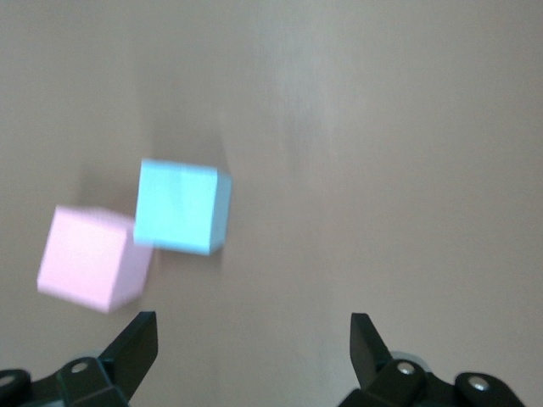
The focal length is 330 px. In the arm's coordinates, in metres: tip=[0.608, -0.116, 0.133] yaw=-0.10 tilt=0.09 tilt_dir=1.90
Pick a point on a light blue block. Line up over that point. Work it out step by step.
Light blue block: pixel (181, 206)
Where the gripper would land: (269, 272)
Error right in the picture ~ -0.061 m
Error up in the picture ~ 0.063 m
Picture right, in the arm's axes = (cos(yaw), sin(yaw)) = (cos(-0.10), sin(-0.10)) = (0.995, -0.100)
Picture up, in the arm's axes = (-sin(yaw), cos(yaw)) = (0.100, 0.995)
Move = error right * picture right + error up * picture up = -0.061 * (0.995, -0.100) + 0.063 * (0.100, 0.995) = (-0.054, 0.069) m
Goal = tip + move = (0.608, -0.116) + (-0.054, 0.069) = (0.554, -0.047) m
Length of the move = sqrt((-0.054)**2 + 0.069**2) = 0.088 m
Lined up to begin with (within 0.02 m)? 0.088 >= 0.02, so no
